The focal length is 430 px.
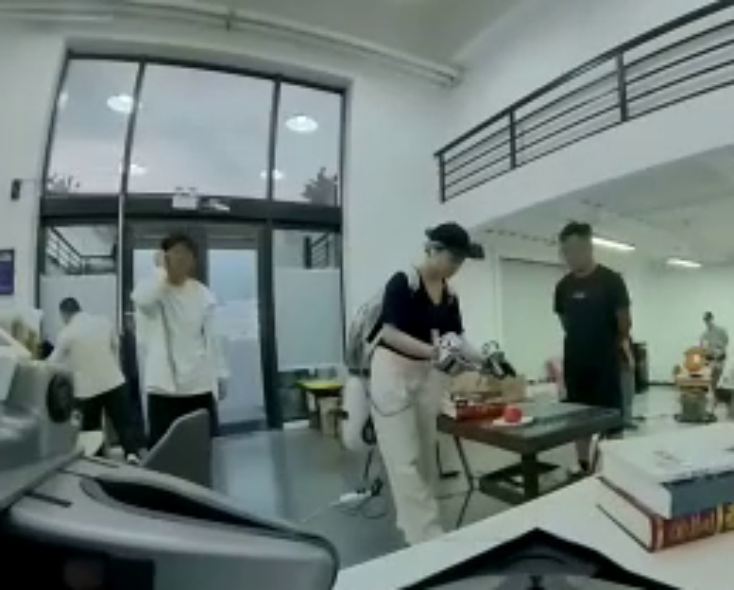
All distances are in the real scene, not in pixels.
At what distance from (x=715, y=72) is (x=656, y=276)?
13.069ft

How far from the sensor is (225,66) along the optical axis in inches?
222.20

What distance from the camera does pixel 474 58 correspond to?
19.172ft

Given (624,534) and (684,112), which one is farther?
(684,112)

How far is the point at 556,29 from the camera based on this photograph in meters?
4.287

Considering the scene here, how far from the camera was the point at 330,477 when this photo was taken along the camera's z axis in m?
3.463

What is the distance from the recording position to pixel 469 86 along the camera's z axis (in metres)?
5.942

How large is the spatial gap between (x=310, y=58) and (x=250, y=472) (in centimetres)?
501.4

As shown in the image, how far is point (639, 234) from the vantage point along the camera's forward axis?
5077mm

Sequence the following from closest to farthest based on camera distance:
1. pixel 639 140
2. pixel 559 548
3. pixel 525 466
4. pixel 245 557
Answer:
pixel 245 557 → pixel 559 548 → pixel 525 466 → pixel 639 140

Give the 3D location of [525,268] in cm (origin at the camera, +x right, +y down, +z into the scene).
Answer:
(235.3, -46.5, 626.1)

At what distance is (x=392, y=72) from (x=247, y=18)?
2.101 metres

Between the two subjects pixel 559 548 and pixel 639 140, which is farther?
pixel 639 140

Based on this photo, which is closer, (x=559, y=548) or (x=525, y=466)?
(x=559, y=548)

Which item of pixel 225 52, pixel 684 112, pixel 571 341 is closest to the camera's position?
pixel 571 341

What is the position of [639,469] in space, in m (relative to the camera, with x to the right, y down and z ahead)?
(0.332, 0.219, 0.432)

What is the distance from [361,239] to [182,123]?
104.03 inches

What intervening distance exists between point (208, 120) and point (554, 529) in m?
6.082

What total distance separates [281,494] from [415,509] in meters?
1.551

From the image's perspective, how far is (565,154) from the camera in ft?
12.857

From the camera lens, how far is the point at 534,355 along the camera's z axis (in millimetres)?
6128

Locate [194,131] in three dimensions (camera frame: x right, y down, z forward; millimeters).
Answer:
(-2173, -1980, 5489)

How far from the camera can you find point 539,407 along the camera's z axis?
1.790 m
